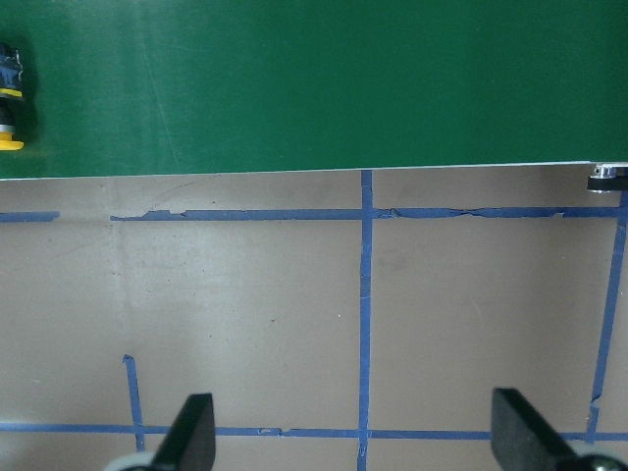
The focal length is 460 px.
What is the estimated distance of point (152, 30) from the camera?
33.5 centimetres

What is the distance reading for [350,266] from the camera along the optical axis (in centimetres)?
44.6

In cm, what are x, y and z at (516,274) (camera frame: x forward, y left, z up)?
(44.0, -19.3, -3.7)

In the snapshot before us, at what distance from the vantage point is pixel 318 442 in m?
0.493

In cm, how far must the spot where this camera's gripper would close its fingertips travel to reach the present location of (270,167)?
22.6

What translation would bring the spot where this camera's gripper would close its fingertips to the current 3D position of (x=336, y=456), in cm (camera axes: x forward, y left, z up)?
(33.7, -1.0, -18.3)

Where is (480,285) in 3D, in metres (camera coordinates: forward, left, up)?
(0.444, -0.160, -0.048)

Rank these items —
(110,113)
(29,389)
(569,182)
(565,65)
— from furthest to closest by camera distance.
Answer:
1. (29,389)
2. (569,182)
3. (110,113)
4. (565,65)

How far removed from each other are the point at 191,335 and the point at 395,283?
21.5 cm

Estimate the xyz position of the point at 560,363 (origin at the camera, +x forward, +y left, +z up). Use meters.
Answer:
(0.459, -0.247, -0.129)

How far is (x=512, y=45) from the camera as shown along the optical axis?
0.326m

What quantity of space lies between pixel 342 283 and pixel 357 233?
2.07 inches

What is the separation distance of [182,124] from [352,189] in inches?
6.45

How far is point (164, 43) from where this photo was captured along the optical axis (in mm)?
337

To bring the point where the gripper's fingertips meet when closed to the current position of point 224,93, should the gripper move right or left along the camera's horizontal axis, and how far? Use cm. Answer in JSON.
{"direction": "left", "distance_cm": 8.1}

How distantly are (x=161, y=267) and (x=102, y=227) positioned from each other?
0.069 m

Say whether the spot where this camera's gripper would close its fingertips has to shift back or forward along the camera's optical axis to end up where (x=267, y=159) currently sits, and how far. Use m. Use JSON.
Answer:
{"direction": "forward", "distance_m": 0.190}

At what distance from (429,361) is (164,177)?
31.9 cm

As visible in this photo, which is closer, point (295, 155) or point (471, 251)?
point (295, 155)

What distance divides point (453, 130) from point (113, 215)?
0.323 meters

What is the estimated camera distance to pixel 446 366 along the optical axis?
0.465 meters

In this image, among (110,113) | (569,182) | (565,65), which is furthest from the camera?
(569,182)

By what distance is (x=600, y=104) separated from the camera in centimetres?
33.1

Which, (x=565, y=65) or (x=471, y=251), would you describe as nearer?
(x=565, y=65)

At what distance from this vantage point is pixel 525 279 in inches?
17.34

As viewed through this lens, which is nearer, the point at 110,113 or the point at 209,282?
the point at 110,113

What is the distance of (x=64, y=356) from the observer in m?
0.483
